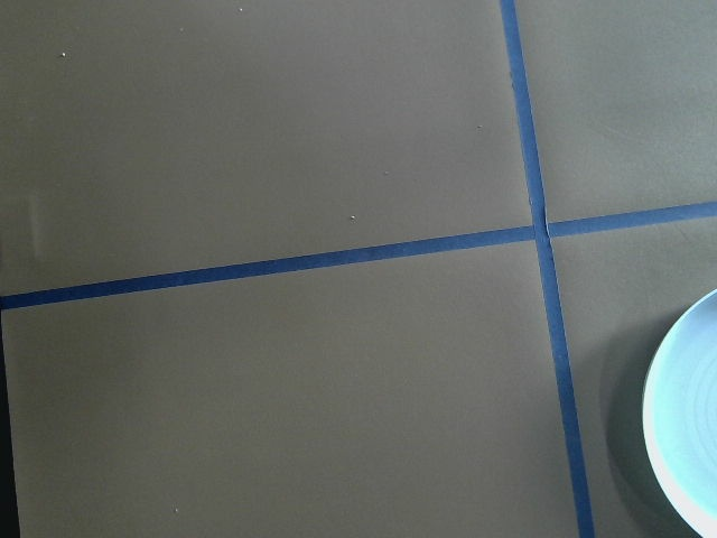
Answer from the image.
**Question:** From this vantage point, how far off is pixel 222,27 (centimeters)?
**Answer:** approx. 38.0cm

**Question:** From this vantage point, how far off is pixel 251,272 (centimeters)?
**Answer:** approx. 37.2cm

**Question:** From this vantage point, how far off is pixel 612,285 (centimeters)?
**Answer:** approx. 35.3cm

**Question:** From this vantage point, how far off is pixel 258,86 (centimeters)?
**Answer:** approx. 37.7cm

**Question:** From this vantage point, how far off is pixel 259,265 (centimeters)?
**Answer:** approx. 37.2cm

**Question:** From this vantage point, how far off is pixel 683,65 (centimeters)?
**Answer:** approx. 35.4cm

